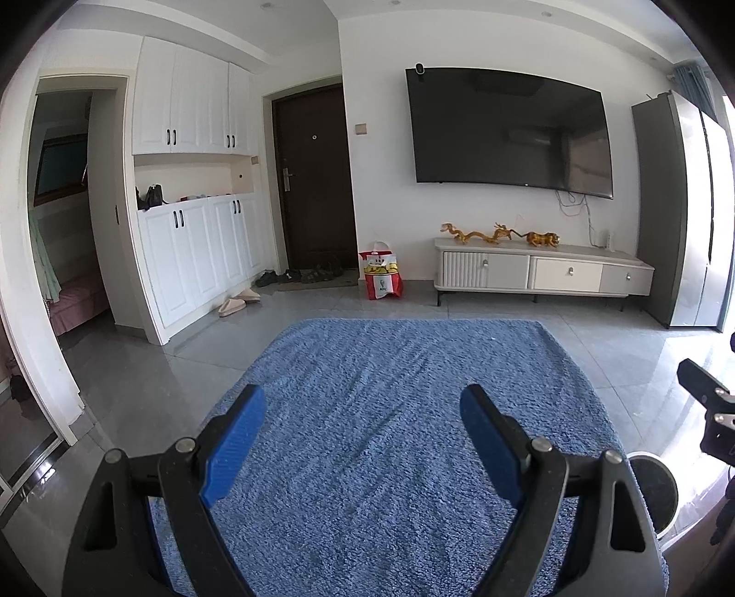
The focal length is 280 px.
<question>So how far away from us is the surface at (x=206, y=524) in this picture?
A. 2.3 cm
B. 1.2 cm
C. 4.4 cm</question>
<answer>C.</answer>
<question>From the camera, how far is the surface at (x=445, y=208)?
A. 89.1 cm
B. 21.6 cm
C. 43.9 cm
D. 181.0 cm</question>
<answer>D.</answer>
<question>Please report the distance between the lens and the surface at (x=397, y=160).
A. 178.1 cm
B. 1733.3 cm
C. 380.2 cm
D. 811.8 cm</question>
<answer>A.</answer>
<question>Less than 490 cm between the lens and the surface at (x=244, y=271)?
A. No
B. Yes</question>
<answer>B.</answer>
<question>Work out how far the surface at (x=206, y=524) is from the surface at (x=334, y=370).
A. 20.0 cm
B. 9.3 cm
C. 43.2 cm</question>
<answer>C.</answer>
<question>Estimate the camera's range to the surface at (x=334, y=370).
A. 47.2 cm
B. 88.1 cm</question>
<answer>A.</answer>
